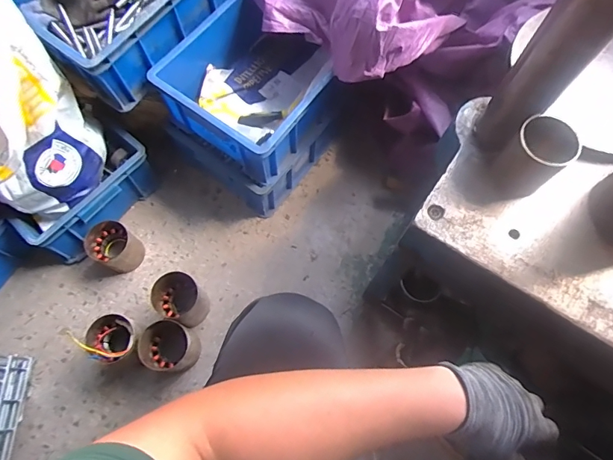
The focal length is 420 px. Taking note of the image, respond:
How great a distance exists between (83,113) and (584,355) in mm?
1058

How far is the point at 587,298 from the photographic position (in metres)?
0.511

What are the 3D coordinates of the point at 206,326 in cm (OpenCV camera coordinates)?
(-22.2, 21.5, 93.5)

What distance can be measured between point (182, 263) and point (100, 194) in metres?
0.232

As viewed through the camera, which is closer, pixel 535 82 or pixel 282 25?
pixel 535 82

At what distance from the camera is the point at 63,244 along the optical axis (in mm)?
922

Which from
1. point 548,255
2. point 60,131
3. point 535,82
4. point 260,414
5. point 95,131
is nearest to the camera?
point 260,414

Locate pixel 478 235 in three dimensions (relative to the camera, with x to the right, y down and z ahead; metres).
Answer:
(0.220, 0.007, 0.538)

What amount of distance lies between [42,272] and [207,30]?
2.085 feet

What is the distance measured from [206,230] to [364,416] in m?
0.721

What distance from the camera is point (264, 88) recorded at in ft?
3.175

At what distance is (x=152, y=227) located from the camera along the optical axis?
1.025 meters

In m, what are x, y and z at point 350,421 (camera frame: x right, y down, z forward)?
(0.039, 0.172, 0.377)

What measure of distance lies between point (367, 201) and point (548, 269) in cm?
55.7

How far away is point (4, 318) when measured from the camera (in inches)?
34.14

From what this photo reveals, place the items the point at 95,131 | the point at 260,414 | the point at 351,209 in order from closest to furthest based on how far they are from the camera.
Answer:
1. the point at 260,414
2. the point at 95,131
3. the point at 351,209

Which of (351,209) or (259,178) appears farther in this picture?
(351,209)

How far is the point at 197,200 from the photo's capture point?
3.371 feet

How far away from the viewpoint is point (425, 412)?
15.33 inches

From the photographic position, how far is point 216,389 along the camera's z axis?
15.76 inches

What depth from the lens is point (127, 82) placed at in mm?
805

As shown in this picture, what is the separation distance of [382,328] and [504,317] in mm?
242

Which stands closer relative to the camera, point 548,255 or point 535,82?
point 535,82
